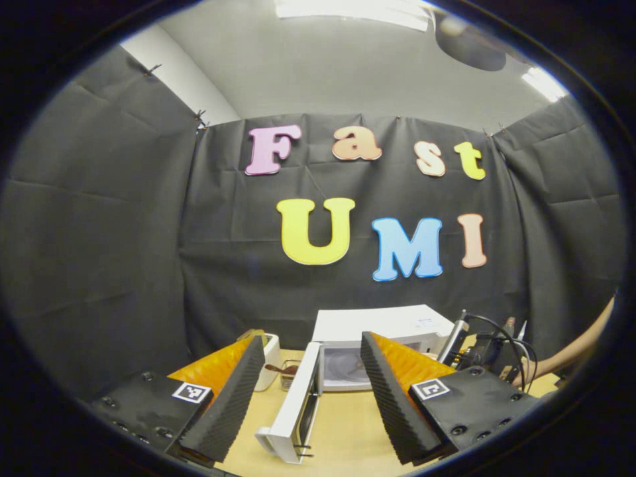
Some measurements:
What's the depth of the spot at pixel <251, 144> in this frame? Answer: The camera is 40.2 inches from the spot at pixel <251, 144>.
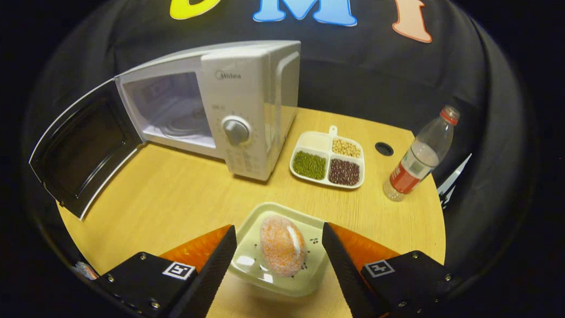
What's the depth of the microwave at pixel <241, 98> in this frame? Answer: The camera is 7.5 inches from the microwave at pixel <241, 98>.
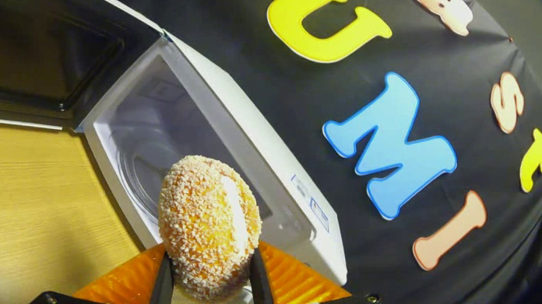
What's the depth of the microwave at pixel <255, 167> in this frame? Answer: The camera is 10.1 inches from the microwave at pixel <255, 167>.
